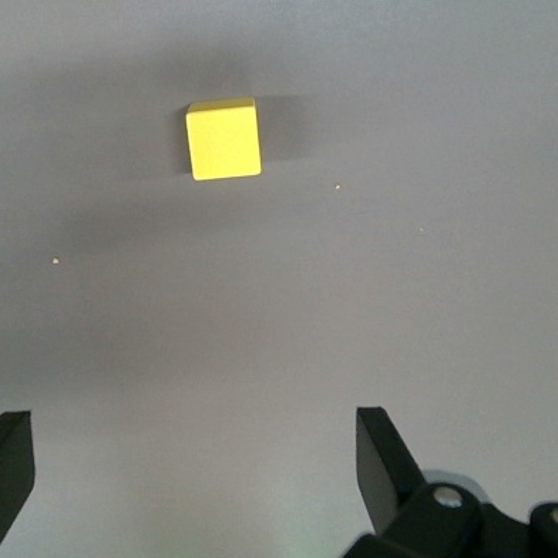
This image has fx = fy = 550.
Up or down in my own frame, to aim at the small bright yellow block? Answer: Up, toward the small bright yellow block.
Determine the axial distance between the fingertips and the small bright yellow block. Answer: Close to 236 millimetres.
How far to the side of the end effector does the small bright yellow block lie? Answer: About 7 millimetres to the right, I think.
